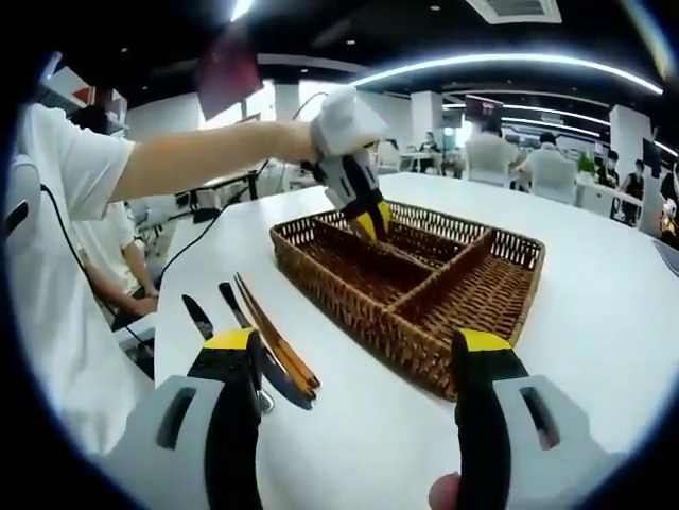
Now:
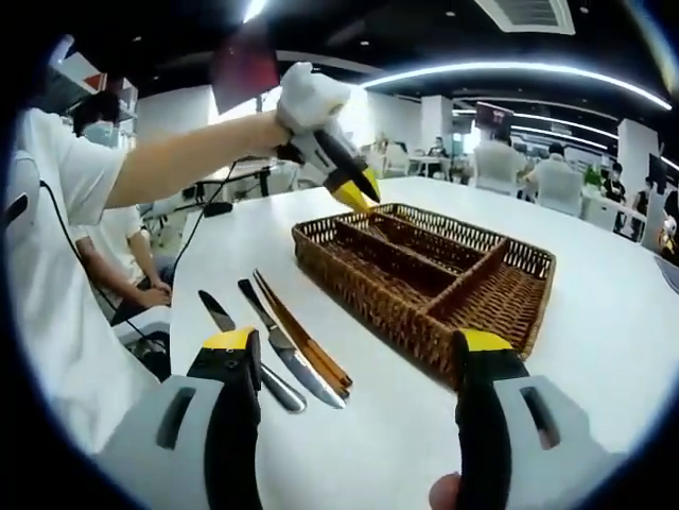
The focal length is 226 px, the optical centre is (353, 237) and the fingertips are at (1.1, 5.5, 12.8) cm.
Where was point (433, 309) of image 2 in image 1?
[403, 307]
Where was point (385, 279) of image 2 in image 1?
[361, 277]
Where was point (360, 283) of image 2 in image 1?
[329, 281]
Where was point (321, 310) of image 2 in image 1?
[296, 311]
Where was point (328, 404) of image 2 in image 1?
[296, 405]
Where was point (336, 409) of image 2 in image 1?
[305, 410]
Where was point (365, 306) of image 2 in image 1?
[337, 305]
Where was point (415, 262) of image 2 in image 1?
[390, 258]
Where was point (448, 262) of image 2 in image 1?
[429, 257]
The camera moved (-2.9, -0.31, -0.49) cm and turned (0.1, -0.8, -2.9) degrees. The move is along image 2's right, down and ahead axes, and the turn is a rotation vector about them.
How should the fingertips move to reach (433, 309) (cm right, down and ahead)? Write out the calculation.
Match in image 1: (403, 307)
Lens distortion: too large to triangulate
Estimated depth ≈ 18.3 cm
Right of the camera ≈ 7.1 cm
Down from the camera ≈ 6.3 cm
Offset = (right, down, depth) - fingertips = (7.1, 6.3, 18.3) - (1.1, 5.5, 12.8) = (6.0, 0.8, 5.5) cm
Between the fingers? no
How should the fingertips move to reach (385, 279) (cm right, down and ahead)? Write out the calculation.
Match in image 1: (361, 277)
Lens distortion: small
Without the rotation = (361, 277) rotated by (-0.1, 0.8, 2.9) degrees = (362, 278)
Parallax in x = 362 - 385 = -23 px
Pixels from centre = 362 - 353 = 9 px
Depth = (focal length × move right - pixels from centre × move ahead) / parallax = (226 × (-2.9) - 9 × (-0.49)) / (-23) = (-655.4 - (-4.41)) / (-23) = -650.99 / (-23) = 28.3 cm
Right of the camera ≈ 4.2 cm
Down from the camera ≈ 5.4 cm
Offset = (right, down, depth) - fingertips = (4.2, 5.4, 28.3) - (1.1, 5.5, 12.8) = (3.1, -0.1, 15.5) cm
Between the fingers? no
